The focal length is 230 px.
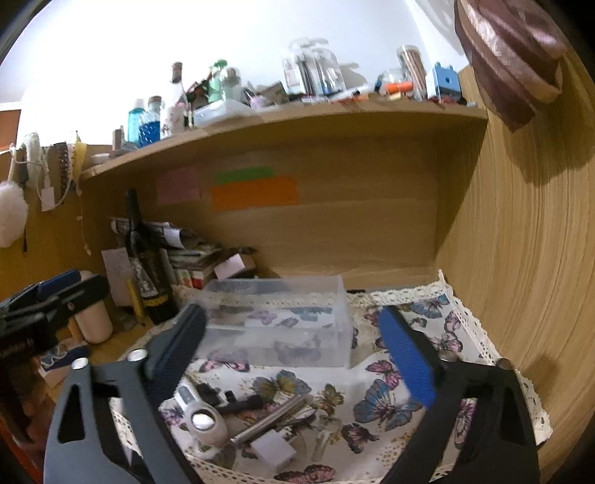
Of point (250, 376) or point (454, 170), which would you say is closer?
point (250, 376)

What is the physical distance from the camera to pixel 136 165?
0.362 meters

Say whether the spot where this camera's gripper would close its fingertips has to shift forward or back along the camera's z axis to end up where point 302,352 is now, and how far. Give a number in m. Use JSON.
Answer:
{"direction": "forward", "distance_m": 0.158}

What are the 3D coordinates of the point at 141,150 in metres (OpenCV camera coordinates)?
(-0.244, -0.156, 0.290)

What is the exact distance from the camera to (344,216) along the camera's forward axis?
1.602ft

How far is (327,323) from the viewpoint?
15.58 inches

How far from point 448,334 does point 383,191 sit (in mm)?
314

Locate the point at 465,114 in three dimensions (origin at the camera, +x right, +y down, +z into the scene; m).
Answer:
(0.230, -0.176, 0.201)

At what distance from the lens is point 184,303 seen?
1.564 ft

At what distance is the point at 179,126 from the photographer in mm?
311

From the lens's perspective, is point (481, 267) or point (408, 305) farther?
point (408, 305)

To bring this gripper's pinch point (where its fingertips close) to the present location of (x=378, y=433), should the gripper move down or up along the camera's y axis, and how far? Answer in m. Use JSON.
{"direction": "down", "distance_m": 0.165}

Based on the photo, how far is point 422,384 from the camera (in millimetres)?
62

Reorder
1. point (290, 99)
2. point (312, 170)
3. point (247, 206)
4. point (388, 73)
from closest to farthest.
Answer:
1. point (290, 99)
2. point (388, 73)
3. point (312, 170)
4. point (247, 206)

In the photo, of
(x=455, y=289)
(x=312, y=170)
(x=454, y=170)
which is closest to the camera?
(x=454, y=170)

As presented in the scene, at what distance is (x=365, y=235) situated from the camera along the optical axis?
1.615ft

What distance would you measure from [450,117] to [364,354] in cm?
36.4

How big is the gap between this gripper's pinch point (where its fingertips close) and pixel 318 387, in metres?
0.198

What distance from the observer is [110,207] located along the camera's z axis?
44.5 cm

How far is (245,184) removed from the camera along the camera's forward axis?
1.649 feet

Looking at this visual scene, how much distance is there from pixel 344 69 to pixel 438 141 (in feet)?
0.869

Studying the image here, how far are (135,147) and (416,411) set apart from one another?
628 millimetres

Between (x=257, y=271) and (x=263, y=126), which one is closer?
(x=263, y=126)

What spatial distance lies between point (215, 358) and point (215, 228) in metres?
0.327

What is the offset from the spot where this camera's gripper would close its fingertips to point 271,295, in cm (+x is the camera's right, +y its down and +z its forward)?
(-4.3, 6.3, 33.5)

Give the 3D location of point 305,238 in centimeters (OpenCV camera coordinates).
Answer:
(3.0, -1.9, 51.8)

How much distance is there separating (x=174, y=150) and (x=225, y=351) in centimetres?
32.7
